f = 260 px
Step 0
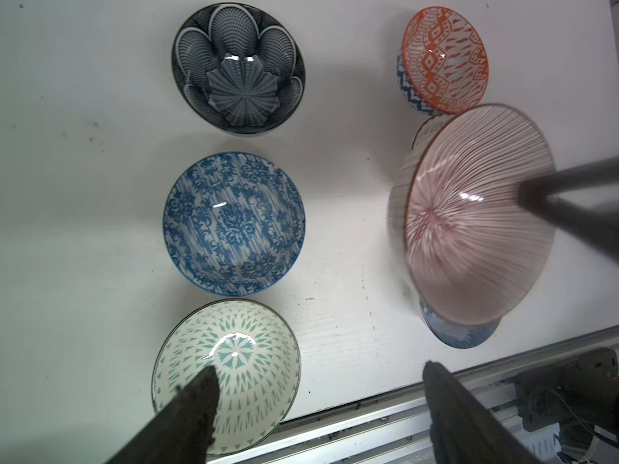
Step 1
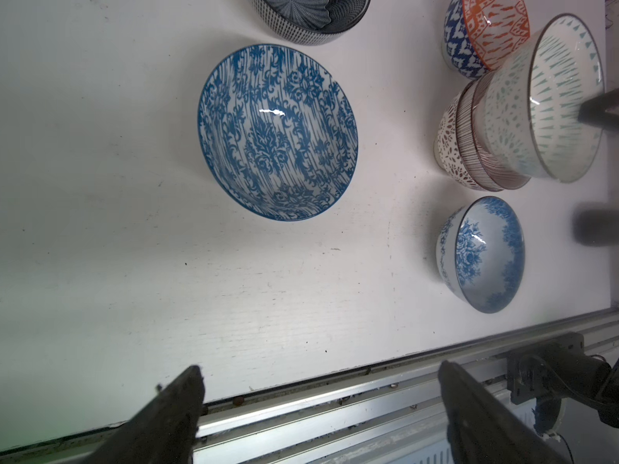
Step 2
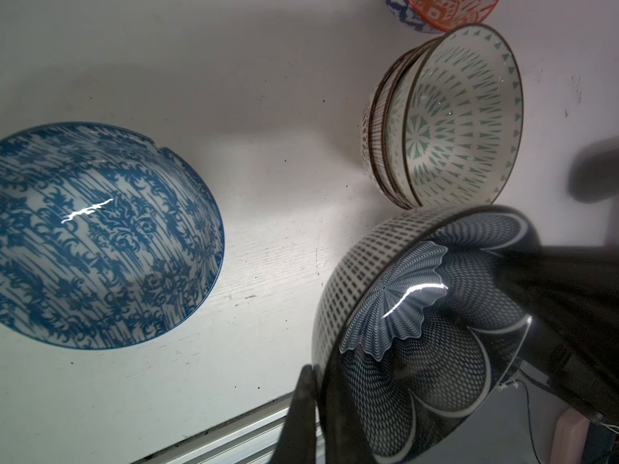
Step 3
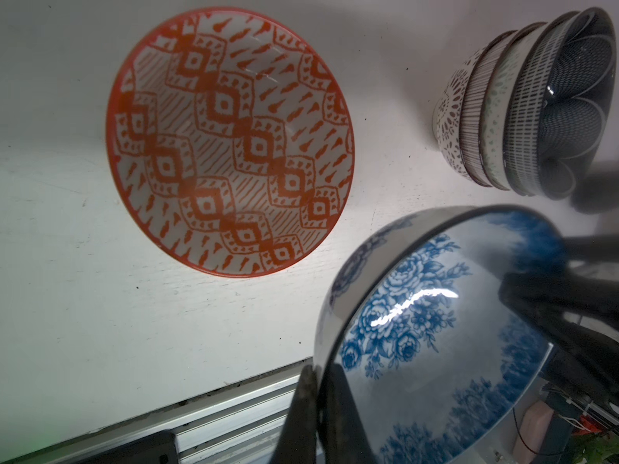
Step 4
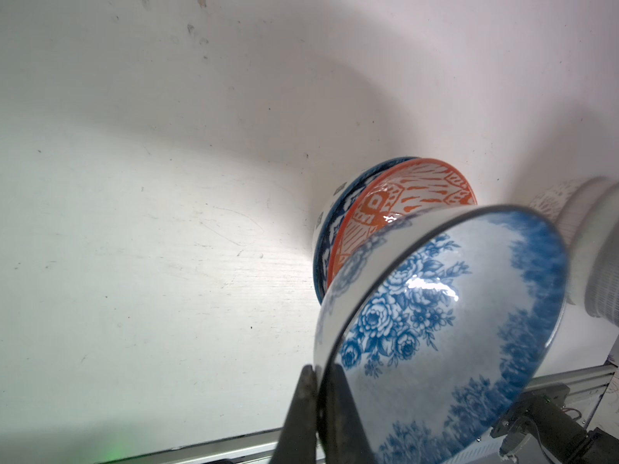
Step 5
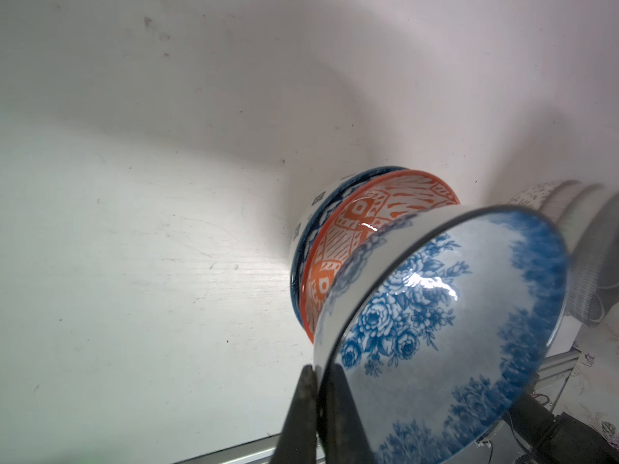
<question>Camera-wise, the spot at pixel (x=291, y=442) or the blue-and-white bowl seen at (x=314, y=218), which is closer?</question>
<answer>The spot at pixel (x=291, y=442)</answer>
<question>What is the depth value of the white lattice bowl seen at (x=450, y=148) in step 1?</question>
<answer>About 25.5 cm</answer>
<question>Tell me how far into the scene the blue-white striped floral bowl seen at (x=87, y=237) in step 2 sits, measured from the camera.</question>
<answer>About 18.2 cm</answer>
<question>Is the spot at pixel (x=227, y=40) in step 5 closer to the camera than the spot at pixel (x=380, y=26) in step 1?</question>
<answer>Yes</answer>
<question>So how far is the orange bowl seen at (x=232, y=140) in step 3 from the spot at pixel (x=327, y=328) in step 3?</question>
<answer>About 13.2 cm</answer>
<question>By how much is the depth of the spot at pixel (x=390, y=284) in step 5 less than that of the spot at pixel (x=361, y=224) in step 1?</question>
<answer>14.0 cm</answer>
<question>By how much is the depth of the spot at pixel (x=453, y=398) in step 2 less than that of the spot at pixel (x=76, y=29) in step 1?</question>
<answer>6.0 cm</answer>
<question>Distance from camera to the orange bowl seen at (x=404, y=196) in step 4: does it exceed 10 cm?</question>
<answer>Yes</answer>
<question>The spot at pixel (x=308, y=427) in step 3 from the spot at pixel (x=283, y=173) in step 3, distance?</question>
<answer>About 14.6 cm</answer>
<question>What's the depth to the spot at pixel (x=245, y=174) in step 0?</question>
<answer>About 25.7 cm</answer>
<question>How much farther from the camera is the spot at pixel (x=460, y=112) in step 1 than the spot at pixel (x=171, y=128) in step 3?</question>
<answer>10.0 cm</answer>
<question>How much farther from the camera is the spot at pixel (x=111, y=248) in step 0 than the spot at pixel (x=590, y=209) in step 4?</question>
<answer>6.3 cm</answer>
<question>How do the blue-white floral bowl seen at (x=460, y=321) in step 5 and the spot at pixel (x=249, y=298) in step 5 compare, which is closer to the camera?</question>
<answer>The blue-white floral bowl seen at (x=460, y=321) in step 5</answer>
